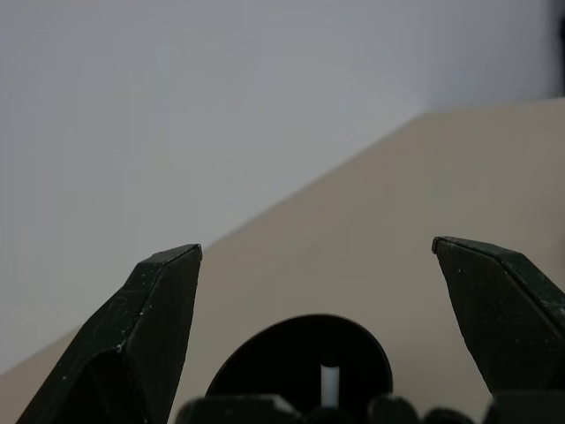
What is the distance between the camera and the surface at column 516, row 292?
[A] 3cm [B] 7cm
[B]
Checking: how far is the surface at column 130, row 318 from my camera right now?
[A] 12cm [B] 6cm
[B]
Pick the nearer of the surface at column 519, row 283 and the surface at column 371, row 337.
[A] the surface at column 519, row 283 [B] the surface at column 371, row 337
[A]
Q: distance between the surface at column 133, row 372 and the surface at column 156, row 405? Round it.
1cm
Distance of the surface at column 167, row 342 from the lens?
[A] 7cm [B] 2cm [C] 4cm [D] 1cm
[A]
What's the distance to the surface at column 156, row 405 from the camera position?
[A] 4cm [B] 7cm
[B]
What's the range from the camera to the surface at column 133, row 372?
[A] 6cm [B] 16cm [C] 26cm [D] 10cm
[A]
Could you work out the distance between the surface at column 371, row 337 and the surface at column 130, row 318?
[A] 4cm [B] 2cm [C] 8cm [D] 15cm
[D]
